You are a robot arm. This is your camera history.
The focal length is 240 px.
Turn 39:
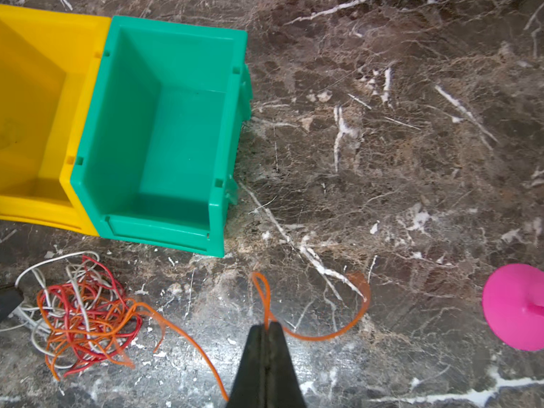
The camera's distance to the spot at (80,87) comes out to 274mm.
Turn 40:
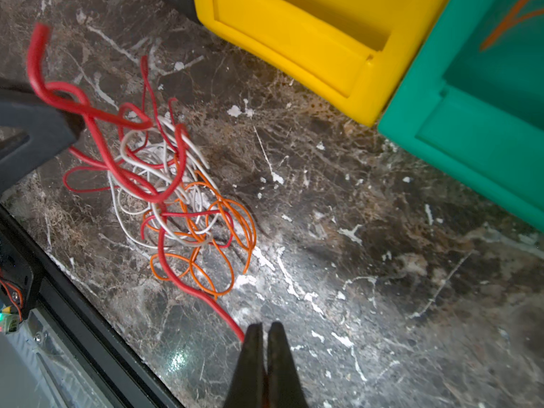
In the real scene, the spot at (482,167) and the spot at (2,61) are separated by 475mm, point to point.
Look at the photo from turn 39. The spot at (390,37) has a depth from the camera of 281mm.
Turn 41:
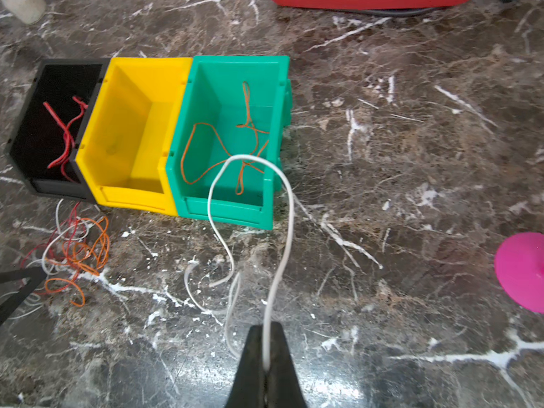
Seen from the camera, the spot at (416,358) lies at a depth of 254mm.
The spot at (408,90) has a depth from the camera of 322mm.
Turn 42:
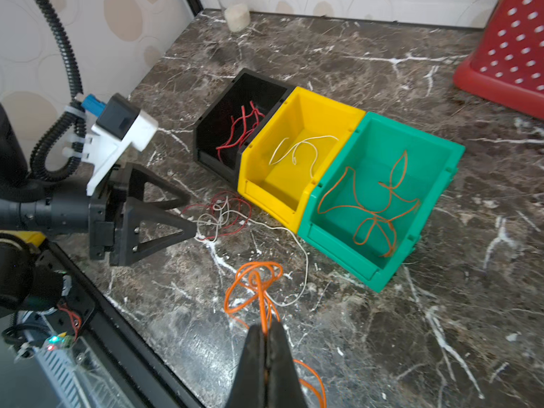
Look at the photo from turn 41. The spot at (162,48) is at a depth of 409mm.
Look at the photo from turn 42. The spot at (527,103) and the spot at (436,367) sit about 346mm from each other.
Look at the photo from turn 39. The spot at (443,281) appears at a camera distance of 246mm.
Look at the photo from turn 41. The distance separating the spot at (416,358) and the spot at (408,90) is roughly 299mm.
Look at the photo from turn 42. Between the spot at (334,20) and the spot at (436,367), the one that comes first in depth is the spot at (436,367).
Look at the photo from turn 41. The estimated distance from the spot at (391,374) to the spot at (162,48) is 546mm.
